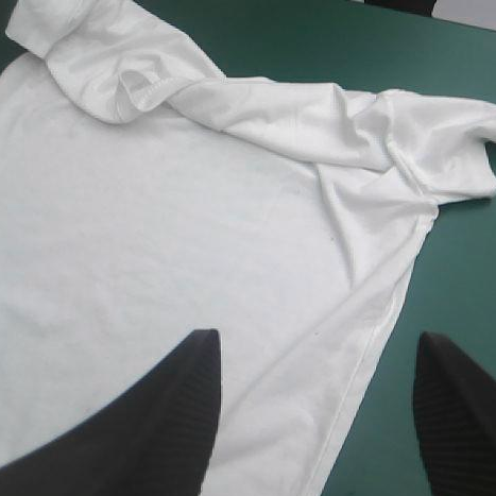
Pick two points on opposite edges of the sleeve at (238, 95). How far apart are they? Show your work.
Physical span: about 56.4 cm
Endpoints: (7, 29), (488, 167)
Span in the image = sqrt((488 - 7)^2 + (167 - 29)^2) = 500 px
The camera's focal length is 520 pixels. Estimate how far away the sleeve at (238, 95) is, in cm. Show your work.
Distance = focal length * physical span / span in the image = 520 * 56.4 / 500 = 58.7 cm
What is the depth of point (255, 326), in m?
0.460
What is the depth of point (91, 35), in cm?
62.5
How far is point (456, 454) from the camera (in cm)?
9.3
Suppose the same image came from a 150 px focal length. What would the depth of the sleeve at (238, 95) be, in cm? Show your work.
Distance = focal length * physical span / span in the image = 150 * 56.4 / 500 = 16.9 cm
